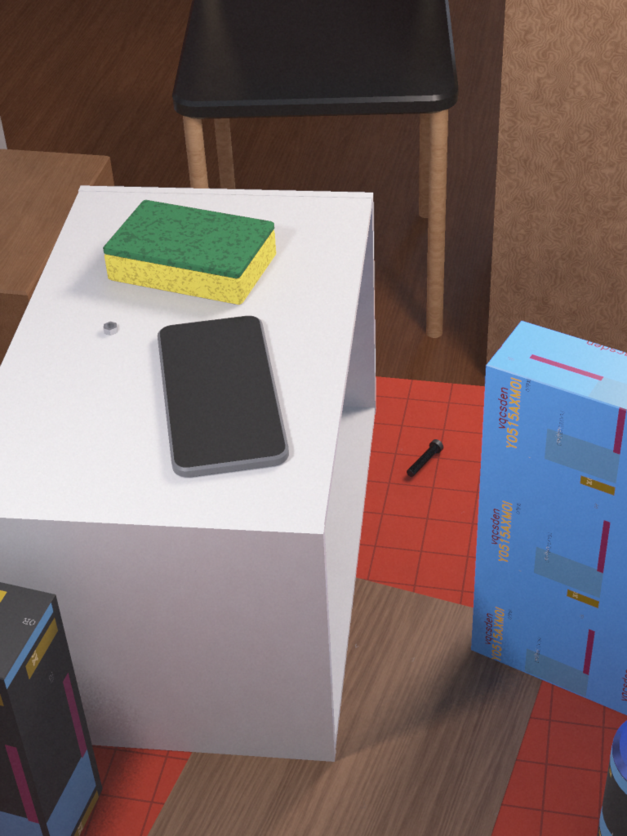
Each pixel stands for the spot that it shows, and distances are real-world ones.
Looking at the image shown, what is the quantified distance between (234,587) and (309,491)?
7.9 cm

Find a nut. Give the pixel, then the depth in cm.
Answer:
(110, 328), 100.0 cm

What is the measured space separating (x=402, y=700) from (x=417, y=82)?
1.306 m

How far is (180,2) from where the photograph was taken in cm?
346.4

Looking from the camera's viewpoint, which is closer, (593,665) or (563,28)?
(593,665)

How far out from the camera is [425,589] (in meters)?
1.116

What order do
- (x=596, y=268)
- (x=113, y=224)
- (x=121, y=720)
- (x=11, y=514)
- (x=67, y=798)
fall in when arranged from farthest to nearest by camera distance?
(x=596, y=268) > (x=113, y=224) > (x=121, y=720) > (x=67, y=798) > (x=11, y=514)

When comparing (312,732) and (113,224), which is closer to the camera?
(312,732)

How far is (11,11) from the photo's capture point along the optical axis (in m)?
3.460

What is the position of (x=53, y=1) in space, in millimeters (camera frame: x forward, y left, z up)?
(3498, 659, 1056)

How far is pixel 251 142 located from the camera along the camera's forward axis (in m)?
2.915

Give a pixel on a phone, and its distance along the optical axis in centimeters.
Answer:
(220,397), 93.2 centimeters

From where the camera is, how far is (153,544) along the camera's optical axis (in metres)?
0.864

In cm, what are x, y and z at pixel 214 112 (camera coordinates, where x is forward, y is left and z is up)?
(210.0, 15.1, 46.5)

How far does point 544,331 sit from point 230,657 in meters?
0.301

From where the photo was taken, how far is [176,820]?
962 mm

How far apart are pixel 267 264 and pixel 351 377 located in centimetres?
22.7

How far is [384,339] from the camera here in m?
2.382

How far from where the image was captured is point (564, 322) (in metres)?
2.184
